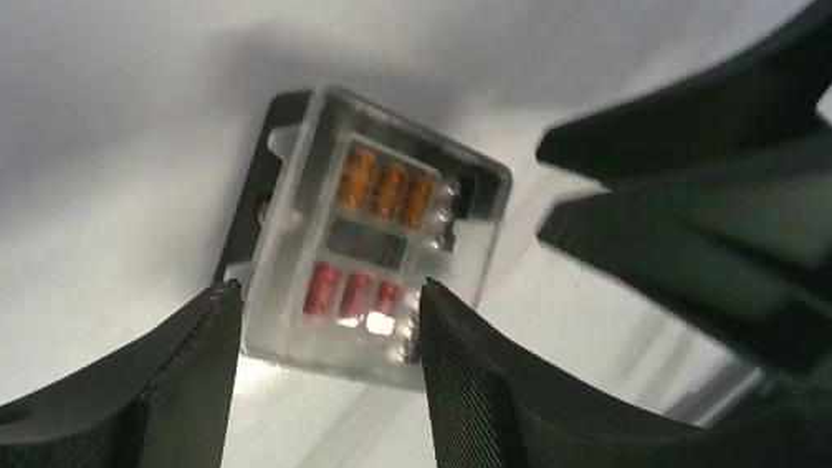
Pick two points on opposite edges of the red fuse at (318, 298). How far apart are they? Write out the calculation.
Actual size ≈ 1.6 cm
Edge pixels: (313, 317), (329, 265)
Size in the image = √((329 - 313)² + (317 - 265)²) = 54 px
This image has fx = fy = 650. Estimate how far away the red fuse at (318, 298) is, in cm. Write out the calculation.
Distance from the camera = focal length · actual size / size in the image = 650 · 1.6 / 54 = 19.3 cm
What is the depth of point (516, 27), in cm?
27.2
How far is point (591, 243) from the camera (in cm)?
17.2
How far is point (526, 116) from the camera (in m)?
0.281
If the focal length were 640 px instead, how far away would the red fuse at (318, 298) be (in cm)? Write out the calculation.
Distance from the camera = focal length · actual size / size in the image = 640 · 1.6 / 54 = 19.0 cm
